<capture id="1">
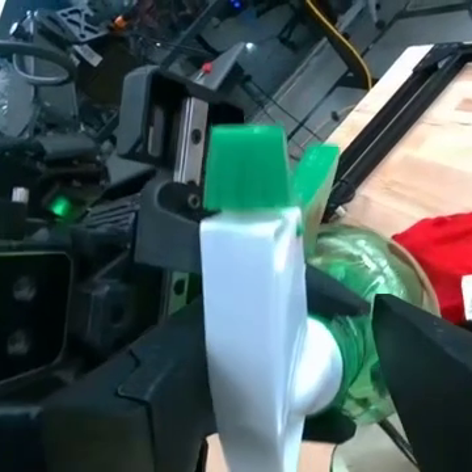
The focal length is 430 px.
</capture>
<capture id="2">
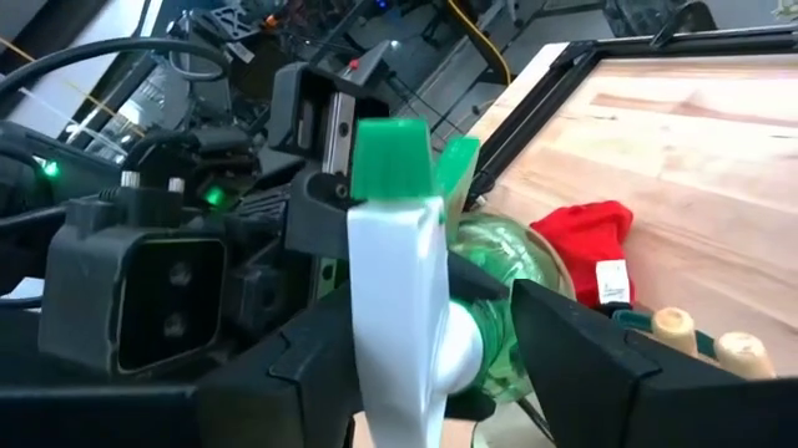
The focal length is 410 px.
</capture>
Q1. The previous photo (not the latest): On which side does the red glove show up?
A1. Right

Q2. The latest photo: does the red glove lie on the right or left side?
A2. Right

